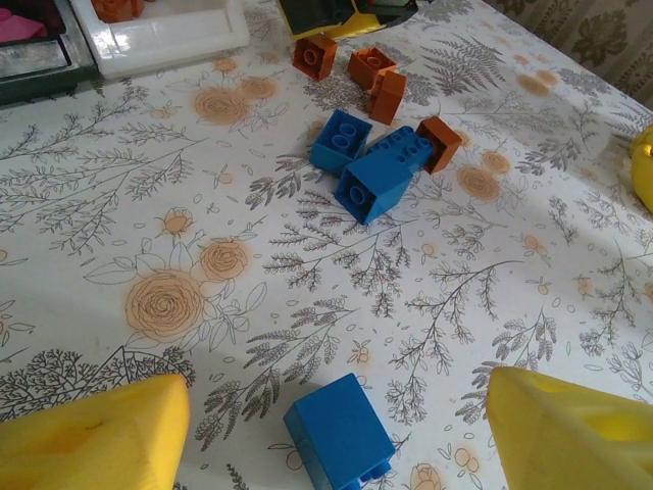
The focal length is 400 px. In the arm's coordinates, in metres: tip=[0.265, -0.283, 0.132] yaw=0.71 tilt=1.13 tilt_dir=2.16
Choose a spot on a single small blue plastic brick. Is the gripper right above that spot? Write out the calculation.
Single small blue plastic brick: pixel (339, 432)
Going straight down, the gripper lands at: (278, 469)
Error right in the picture ≈ 0.021 m
Error up in the picture ≈ 0.011 m
Picture right, in the arm's axes = (cos(yaw), sin(yaw)) = (cos(0.71), sin(0.71)) = (0.758, 0.652)
Picture up, in the arm's axes = (-sin(yaw), cos(yaw)) = (-0.652, 0.758)
Move = error right × picture right + error up × picture up = 0.021 × (0.758, 0.652) + 0.011 × (-0.652, 0.758) = (0.009, 0.022) m
Target = tip + move = (0.265, -0.283) + (0.009, 0.022) = (0.274, -0.261) m
Length of the move = √(0.009² + 0.022²) = 0.024 m
Lined up (within 0.02 m)? 0.024 ≥ 0.02, so no
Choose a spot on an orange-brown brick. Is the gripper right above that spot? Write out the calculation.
Orange-brown brick: pixel (441, 143)
Going straight down, the gripper lands at: (278, 469)
Error right in the picture ≈ 0.107 m
Error up in the picture ≈ 0.222 m
Picture right, in the arm's axes = (cos(yaw), sin(yaw)) = (cos(0.71), sin(0.71)) = (0.758, 0.652)
Picture up, in the arm's axes = (-sin(yaw), cos(yaw)) = (-0.652, 0.758)
Move = error right × picture right + error up × picture up = 0.107 × (0.758, 0.652) + 0.222 × (-0.652, 0.758) = (-0.064, 0.238) m
Target = tip + move = (0.265, -0.283) + (-0.064, 0.238) = (0.201, -0.045) m
Length of the move = √((-0.064)² + 0.238²) = 0.246 m
Lined up (within 0.02 m)? 0.246 ≥ 0.02, so no
